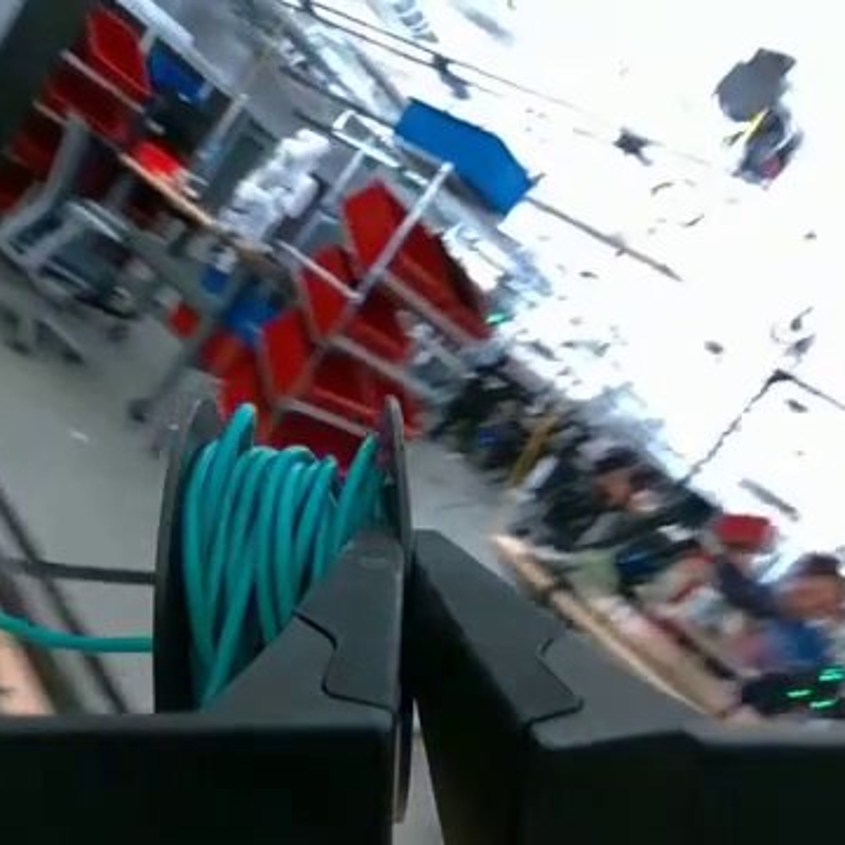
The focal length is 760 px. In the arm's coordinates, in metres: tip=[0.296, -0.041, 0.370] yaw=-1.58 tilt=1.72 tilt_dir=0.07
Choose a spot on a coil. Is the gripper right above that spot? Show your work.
Coil: at (266, 538)
Spot straight below the gripper: below the image
Offset right in the image ≈ -0.018 m
Offset up in the image ≈ -0.002 m
Image right, in the arm's axes = (cos(yaw), sin(yaw)) = (cos(-1.58), sin(-1.58)) = (-0.009, -1.000)
Image up, in the arm's axes = (-sin(yaw), cos(yaw)) = (1.000, -0.009)
Move = offset right × image right + offset up × image up = -0.018 × (-0.009, -1.000) + (-0.002) × (1.000, -0.009) = (-0.002, 0.018) m
Goal = tip + move = (0.296, -0.041) + (-0.002, 0.018) = (0.294, -0.023) m
Distance to move = √((-0.002)² + 0.018²) = 0.018 m
Lined up (within 0.02 m)? 0.018 < 0.02, so yes
